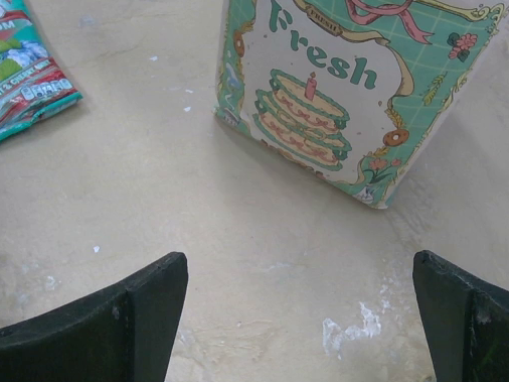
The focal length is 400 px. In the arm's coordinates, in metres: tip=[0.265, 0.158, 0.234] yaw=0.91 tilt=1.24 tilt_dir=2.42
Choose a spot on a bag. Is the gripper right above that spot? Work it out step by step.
Bag: pixel (346, 62)
Spot straight below the gripper: (262, 317)
Offset right in the image ~ 0.038 m
Offset up in the image ~ 0.141 m
Image right, in the arm's axes = (cos(yaw), sin(yaw)) = (cos(0.91), sin(0.91)) = (0.614, 0.790)
Image up, in the arm's axes = (-sin(yaw), cos(yaw)) = (-0.790, 0.614)
Move = offset right * image right + offset up * image up = 0.038 * (0.614, 0.790) + 0.141 * (-0.790, 0.614) = (-0.088, 0.117) m
New position = tip + move = (0.265, 0.158) + (-0.088, 0.117) = (0.177, 0.275) m
Distance to move = sqrt((-0.088)**2 + 0.117**2) = 0.146 m
Lined up (within 0.02 m)? 0.146 >= 0.02, so no
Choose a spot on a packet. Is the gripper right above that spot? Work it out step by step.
Packet: pixel (21, 88)
Spot straight below the gripper: (262, 317)
Offset right in the image ~ -0.229 m
Offset up in the image ~ 0.197 m
Image right, in the arm's axes = (cos(yaw), sin(yaw)) = (cos(0.91), sin(0.91)) = (0.614, 0.790)
Image up, in the arm's axes = (-sin(yaw), cos(yaw)) = (-0.790, 0.614)
Move = offset right * image right + offset up * image up = -0.229 * (0.614, 0.790) + 0.197 * (-0.790, 0.614) = (-0.296, -0.060) m
New position = tip + move = (0.265, 0.158) + (-0.296, -0.060) = (-0.031, 0.098) m
Distance to move = sqrt((-0.296)**2 + (-0.060)**2) = 0.302 m
Lined up (within 0.02 m)? 0.302 >= 0.02, so no
